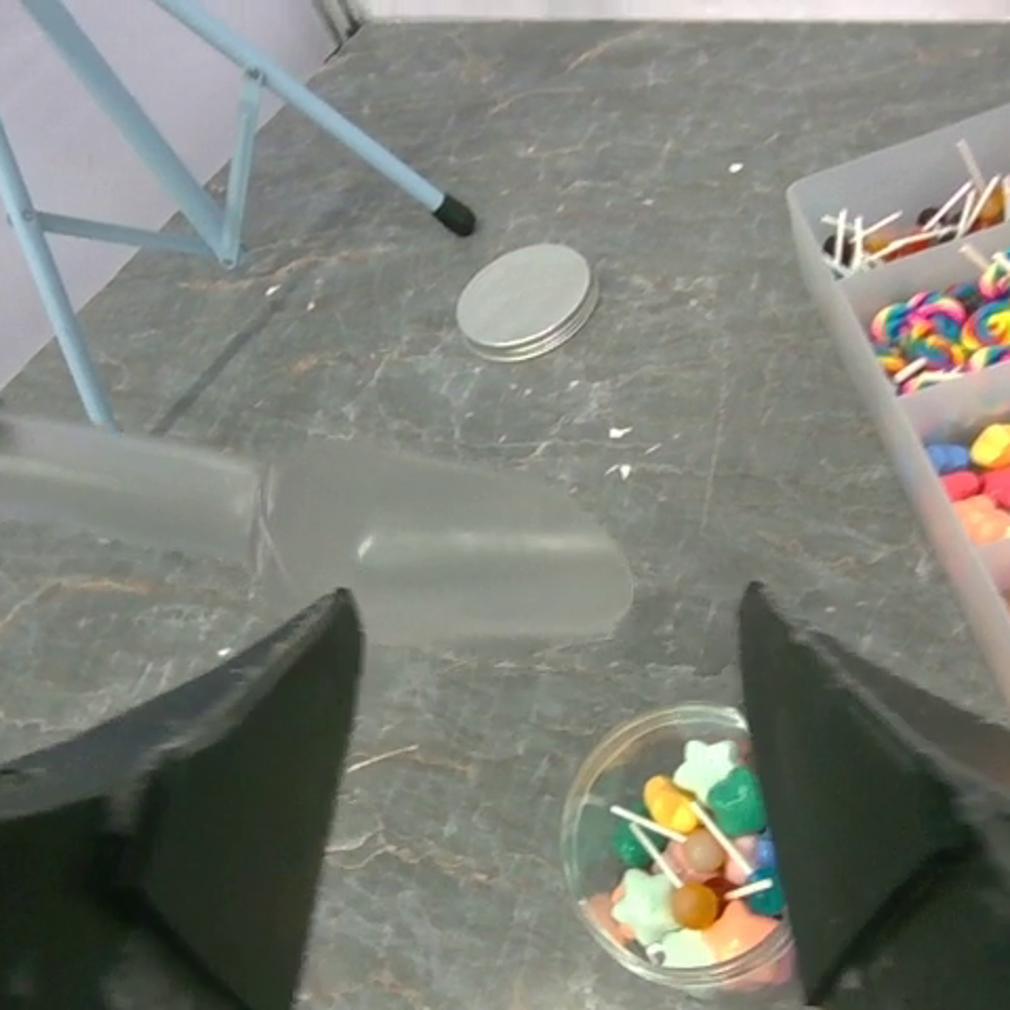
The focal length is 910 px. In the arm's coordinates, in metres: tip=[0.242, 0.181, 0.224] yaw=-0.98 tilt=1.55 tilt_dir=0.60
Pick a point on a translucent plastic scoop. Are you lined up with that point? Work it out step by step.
Translucent plastic scoop: pixel (163, 493)
Spot straight below the gripper: (740, 899)
Error right in the image ≈ -0.112 m
Error up in the image ≈ 0.068 m
Image right, in the arm's axes = (cos(yaw), sin(yaw)) = (cos(-0.98), sin(-0.98)) = (0.557, -0.830)
Image up, in the arm's axes = (-sin(yaw), cos(yaw)) = (0.830, 0.557)
Move = error right · image right + error up · image up = -0.112 · (0.557, -0.830) + 0.068 · (0.830, 0.557) = (-0.006, 0.131) m
New position = tip + move = (0.242, 0.181) + (-0.006, 0.131) = (0.236, 0.312) m
Distance to move = √((-0.006)² + 0.131²) = 0.131 m
Lined up (within 0.02 m)? 0.131 ≥ 0.02, so no
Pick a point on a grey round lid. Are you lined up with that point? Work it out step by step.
Grey round lid: pixel (527, 299)
Spot straight below the gripper: (740, 899)
Error right in the image ≈ -0.083 m
Error up in the image ≈ 0.334 m
Image right, in the arm's axes = (cos(yaw), sin(yaw)) = (cos(-0.98), sin(-0.98)) = (0.557, -0.830)
Image up, in the arm's axes = (-sin(yaw), cos(yaw)) = (0.830, 0.557)
Move = error right · image right + error up · image up = -0.083 · (0.557, -0.830) + 0.334 · (0.830, 0.557) = (0.231, 0.255) m
New position = tip + move = (0.242, 0.181) + (0.231, 0.255) = (0.473, 0.436) m
Distance to move = √(0.231² + 0.255²) = 0.344 m
Lined up (within 0.02 m)? 0.344 ≥ 0.02, so no
